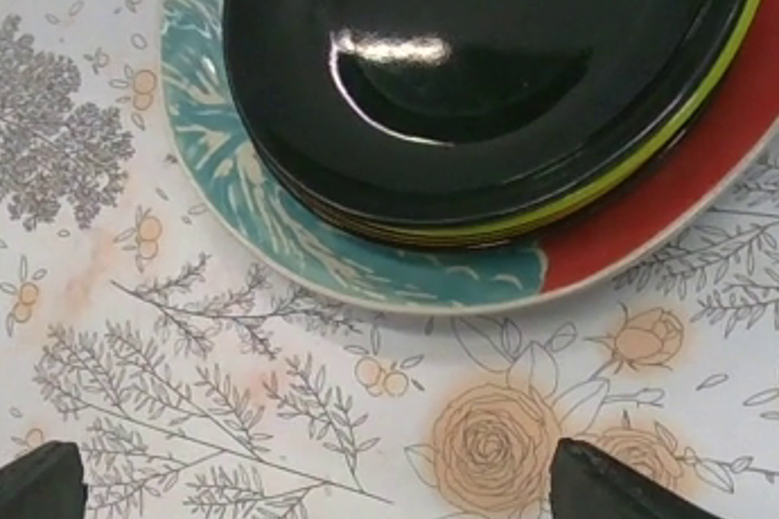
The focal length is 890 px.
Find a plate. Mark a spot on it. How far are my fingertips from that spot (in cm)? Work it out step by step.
Where the fingertips would meet: at (315, 462), depth ~ 14.9 cm
Plate: at (450, 91), depth ~ 24.1 cm
Forward = object depth - fingertip depth = 24.1 - 14.9 = 9.2 cm
Right of the fingertips ~ 3.6 cm
Down from the fingertips ~ -8.9 cm
Total distance = sqrt(forward**2 + right**2 + down**2) = sqrt(9.2**2 + 3.6**2 + (-8.9)**2) = 13.3 cm
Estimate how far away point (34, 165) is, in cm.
36.2
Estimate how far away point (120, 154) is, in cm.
34.5
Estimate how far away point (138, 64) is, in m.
0.347
